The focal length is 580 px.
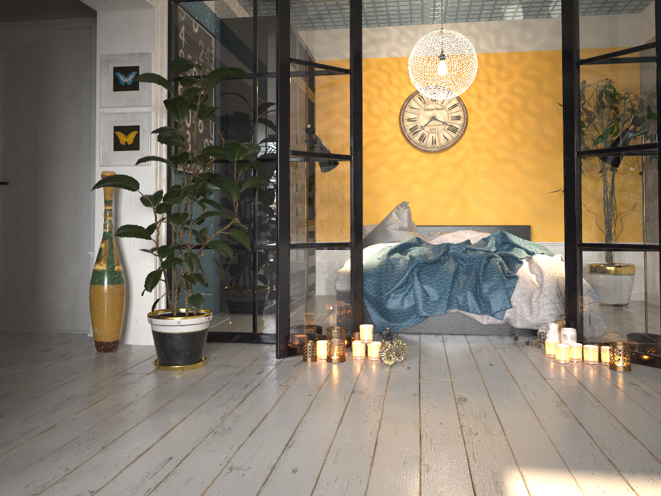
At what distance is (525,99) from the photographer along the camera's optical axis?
6.13 metres

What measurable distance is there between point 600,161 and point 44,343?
3.71 m

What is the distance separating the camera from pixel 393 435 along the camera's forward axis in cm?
222

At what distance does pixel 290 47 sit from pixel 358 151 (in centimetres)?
78

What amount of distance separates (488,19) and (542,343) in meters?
3.84

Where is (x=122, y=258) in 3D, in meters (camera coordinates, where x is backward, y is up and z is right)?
(-3.87, -0.07, -1.38)

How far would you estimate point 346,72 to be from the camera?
3.66 metres

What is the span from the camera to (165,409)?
8.37ft

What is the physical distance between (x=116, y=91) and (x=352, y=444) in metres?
2.85

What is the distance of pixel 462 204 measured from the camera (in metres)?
6.27

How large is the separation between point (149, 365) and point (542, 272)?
2666 mm

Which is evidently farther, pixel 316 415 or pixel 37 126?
pixel 37 126

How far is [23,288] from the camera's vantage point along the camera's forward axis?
4.40m

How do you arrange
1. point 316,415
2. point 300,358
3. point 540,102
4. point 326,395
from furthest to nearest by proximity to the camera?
point 540,102 > point 300,358 > point 326,395 > point 316,415

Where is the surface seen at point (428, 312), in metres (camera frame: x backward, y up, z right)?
(-4.06, -0.44, 0.68)

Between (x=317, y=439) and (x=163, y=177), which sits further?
(x=163, y=177)

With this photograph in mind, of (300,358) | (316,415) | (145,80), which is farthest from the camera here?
(300,358)

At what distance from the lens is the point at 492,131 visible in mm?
6191

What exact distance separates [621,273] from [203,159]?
101 inches

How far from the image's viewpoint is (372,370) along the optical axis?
3.20 metres

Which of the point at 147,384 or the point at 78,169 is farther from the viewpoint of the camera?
the point at 78,169

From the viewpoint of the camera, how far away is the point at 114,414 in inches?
97.7

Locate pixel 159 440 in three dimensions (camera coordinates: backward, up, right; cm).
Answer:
(-219, -70, -63)
